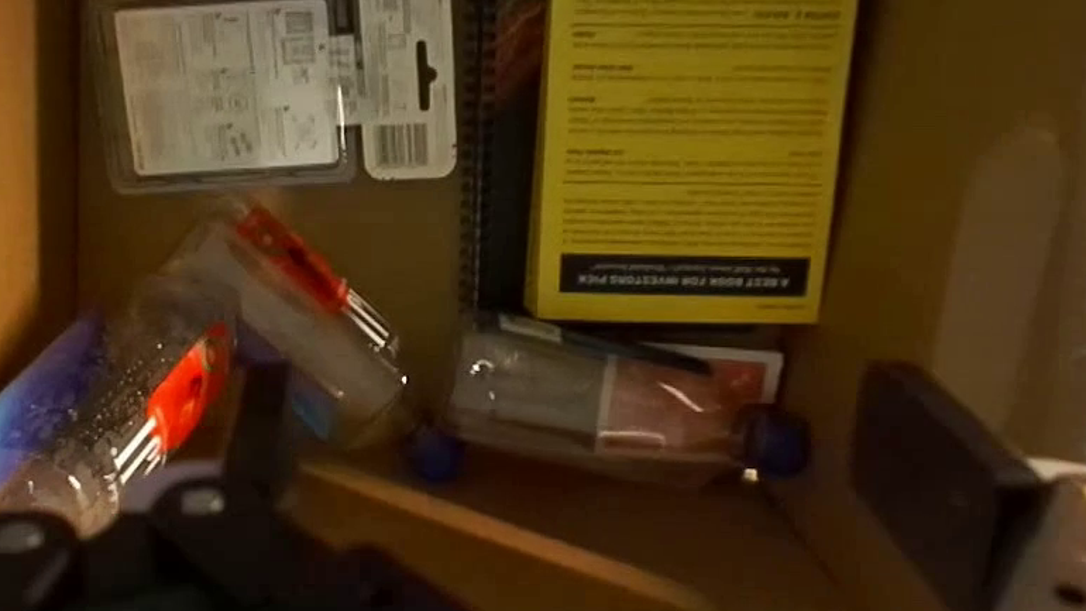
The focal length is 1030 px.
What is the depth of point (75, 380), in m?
0.476
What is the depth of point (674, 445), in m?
0.556
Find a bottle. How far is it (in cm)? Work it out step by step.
Pixel: (309, 318)
Edges: (209, 218), (398, 431)
Span in pixels = sqrt((398 - 209)^2 + (431 - 218)^2) = 285 px
True span ≈ 15.1 cm
Depth = focal length * true span / span in pixels = 1030 * 15.1 / 285 = 54.6 cm
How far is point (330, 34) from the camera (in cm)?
49.5
